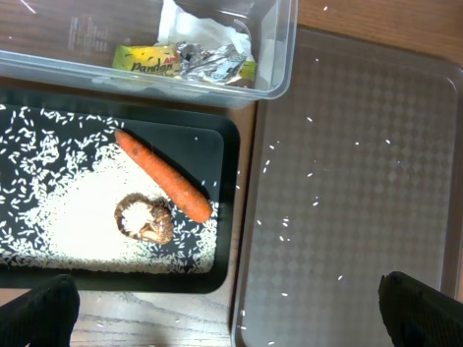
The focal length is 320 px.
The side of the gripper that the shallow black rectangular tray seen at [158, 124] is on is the left.
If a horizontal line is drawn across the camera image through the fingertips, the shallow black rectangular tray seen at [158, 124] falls above it.
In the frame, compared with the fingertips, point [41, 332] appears lower.
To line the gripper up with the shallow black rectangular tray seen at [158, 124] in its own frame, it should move 7.9 cm left and 3.2 cm down.
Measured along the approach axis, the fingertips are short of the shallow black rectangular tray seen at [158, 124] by 27.8 cm.
